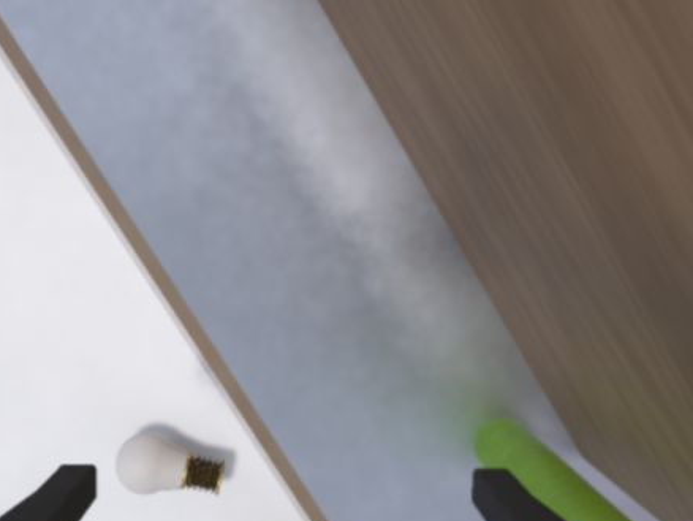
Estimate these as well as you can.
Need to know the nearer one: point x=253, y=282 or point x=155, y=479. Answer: Point x=155, y=479
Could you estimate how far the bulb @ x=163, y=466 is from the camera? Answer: 20.0 cm
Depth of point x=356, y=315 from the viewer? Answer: 86.7 cm
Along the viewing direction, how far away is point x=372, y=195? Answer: 85.5 cm
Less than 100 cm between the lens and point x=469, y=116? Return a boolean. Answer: True
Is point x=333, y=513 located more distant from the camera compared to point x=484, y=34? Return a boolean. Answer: True
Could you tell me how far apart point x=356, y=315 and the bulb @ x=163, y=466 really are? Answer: 67.2 cm
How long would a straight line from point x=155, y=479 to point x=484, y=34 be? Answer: 38.5 cm
